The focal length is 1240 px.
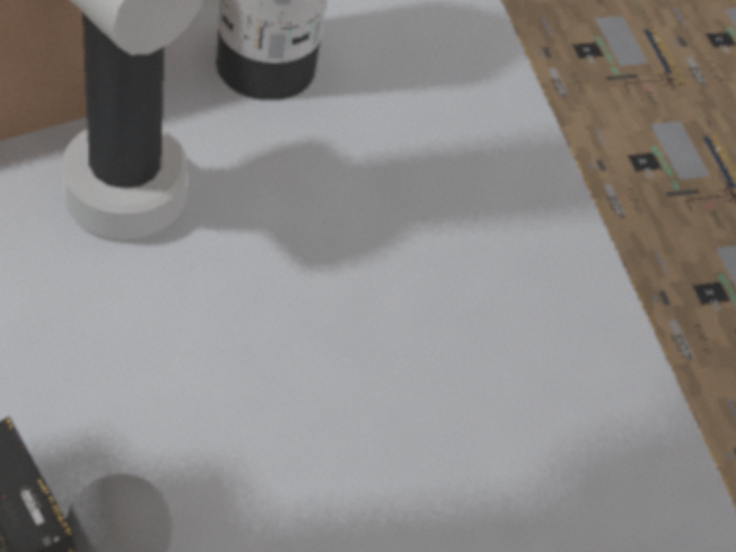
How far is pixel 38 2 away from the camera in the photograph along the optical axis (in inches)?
30.19

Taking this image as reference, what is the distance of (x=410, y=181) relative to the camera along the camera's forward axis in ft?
2.883

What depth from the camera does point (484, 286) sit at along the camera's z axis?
83.3cm

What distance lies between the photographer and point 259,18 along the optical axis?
0.841 metres

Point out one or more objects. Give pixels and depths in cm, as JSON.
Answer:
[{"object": "ball", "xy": [120, 529], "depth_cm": 64.1}, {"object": "box", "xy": [20, 523], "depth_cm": 59.7}]
